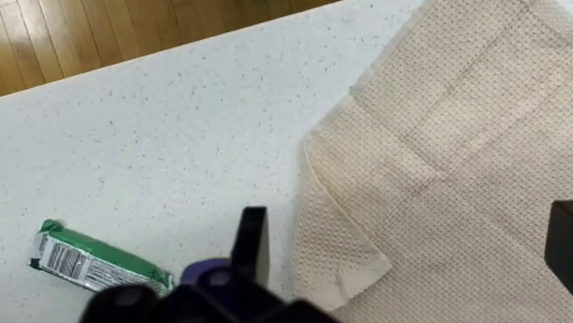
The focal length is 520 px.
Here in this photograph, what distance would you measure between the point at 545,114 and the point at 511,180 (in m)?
0.058

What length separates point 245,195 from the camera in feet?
1.513

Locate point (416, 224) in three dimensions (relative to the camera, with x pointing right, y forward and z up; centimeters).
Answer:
(11.1, 43.6, -5.4)

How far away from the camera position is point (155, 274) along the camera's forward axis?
47.9cm

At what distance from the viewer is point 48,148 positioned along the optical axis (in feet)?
1.605

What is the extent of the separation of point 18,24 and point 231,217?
1211mm

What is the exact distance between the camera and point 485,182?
16.43 inches

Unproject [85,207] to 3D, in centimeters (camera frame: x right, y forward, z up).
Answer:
(-18.7, 49.4, -4.3)

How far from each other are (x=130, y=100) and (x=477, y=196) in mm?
308

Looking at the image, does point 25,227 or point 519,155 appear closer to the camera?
point 519,155

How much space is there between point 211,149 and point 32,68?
1162 millimetres

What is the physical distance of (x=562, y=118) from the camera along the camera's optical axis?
39.6 cm

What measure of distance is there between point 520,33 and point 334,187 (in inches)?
7.51

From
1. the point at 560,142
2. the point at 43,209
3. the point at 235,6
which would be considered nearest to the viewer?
the point at 560,142

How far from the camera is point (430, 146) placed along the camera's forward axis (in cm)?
42.0

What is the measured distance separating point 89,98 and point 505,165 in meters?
0.361

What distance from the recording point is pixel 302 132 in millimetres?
440

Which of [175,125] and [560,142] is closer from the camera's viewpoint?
[560,142]

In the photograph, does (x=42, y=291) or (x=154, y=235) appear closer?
(x=154, y=235)

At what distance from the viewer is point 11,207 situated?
0.509 metres

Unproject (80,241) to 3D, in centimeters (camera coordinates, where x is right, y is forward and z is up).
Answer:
(-18.9, 48.5, -7.3)

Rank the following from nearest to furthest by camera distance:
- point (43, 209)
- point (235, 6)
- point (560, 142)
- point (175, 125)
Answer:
point (560, 142)
point (175, 125)
point (43, 209)
point (235, 6)

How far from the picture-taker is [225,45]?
437 mm
